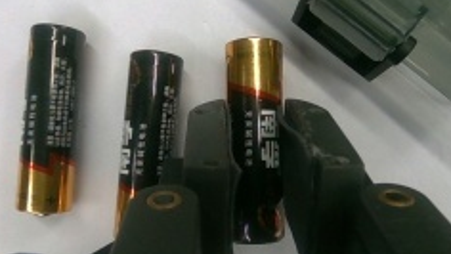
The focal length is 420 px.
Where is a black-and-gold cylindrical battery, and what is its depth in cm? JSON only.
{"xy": [58, 41], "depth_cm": 10.7}
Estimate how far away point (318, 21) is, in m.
0.100
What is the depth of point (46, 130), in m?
0.107
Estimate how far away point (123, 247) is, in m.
0.061
